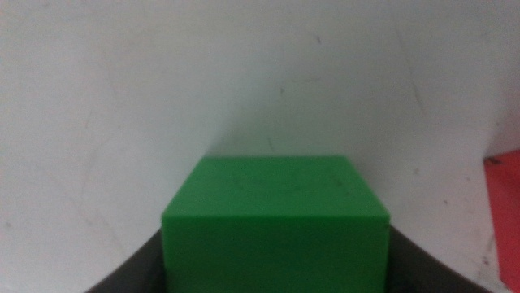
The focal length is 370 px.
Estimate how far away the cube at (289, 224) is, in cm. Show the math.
Real size ≈ 5.4 cm
Edges: (162, 224), (389, 224)
Apparent size = 389 - 162 = 227 px
Depth = focal length · real size / apparent size = 370 · 5.4 / 227 = 8.8 cm
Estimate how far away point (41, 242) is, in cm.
13.9
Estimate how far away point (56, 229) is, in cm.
13.7
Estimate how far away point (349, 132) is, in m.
0.124
